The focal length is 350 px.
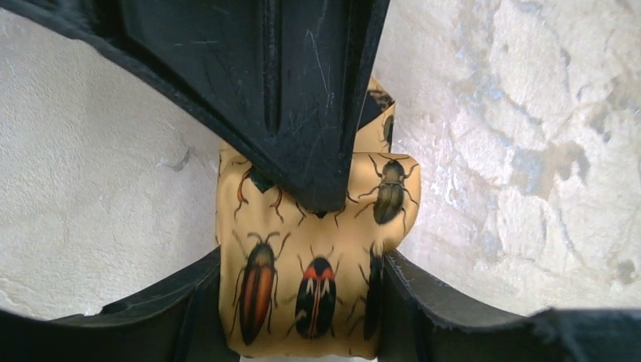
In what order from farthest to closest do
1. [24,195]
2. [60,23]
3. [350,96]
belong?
[24,195] → [350,96] → [60,23]

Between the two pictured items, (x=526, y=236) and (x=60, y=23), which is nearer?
(x=60, y=23)

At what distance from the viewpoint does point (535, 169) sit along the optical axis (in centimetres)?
18.1

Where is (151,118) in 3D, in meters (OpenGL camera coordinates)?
(-0.074, 0.028, -0.155)

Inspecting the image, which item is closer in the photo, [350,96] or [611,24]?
[350,96]

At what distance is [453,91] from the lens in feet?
0.584

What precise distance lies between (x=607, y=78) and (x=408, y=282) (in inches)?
7.58

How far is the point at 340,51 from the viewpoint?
8.3 cm

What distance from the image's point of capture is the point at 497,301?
0.562 feet

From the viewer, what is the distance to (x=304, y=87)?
8.9cm

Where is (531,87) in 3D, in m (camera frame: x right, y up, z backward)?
(0.113, 0.050, -0.185)

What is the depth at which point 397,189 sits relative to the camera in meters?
0.114

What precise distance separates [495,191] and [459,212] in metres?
0.023

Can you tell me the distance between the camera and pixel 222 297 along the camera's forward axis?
10.1 cm

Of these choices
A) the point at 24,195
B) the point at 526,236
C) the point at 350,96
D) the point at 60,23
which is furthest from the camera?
the point at 526,236

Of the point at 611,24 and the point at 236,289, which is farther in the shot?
the point at 611,24

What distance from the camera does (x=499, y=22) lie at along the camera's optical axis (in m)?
0.186

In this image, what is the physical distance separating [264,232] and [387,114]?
0.231ft

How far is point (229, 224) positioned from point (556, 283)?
0.169m

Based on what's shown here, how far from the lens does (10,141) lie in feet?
0.479

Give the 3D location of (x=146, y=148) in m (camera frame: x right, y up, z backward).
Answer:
(-0.075, 0.014, -0.154)

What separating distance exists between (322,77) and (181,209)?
9.7 centimetres

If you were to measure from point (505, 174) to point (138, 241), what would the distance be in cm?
17.6
